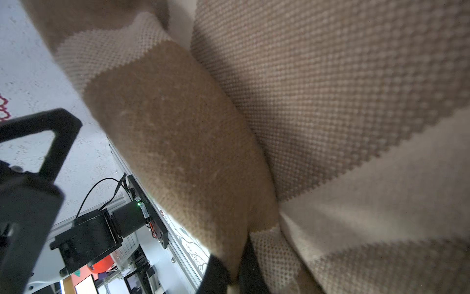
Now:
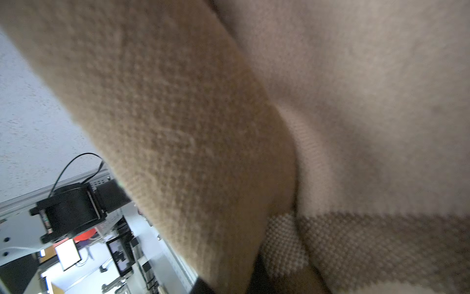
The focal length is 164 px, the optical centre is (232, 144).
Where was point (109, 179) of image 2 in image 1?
[124, 203]
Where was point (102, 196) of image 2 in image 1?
[118, 221]
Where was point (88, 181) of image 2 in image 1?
[105, 207]
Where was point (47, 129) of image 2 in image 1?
[70, 163]
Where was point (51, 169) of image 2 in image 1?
[73, 200]
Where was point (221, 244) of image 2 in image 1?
moved
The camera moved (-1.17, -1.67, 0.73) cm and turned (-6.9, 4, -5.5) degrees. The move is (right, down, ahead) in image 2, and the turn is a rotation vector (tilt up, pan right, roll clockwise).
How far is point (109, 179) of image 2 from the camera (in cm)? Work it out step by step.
In image 1: (124, 203)
Lens distortion: small
Without the rotation = (124, 203) rotated by (6.9, -4, 5.5) degrees = (106, 173)
Parallax in y = 173 − 179 = -6 px, too small to triangulate
Depth by eye ≈ 35.0 cm
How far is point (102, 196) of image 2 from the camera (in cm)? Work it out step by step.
In image 1: (118, 221)
Lens distortion: small, but non-square pixels can throw off triangulation
Depth by eye ≈ 33.0 cm
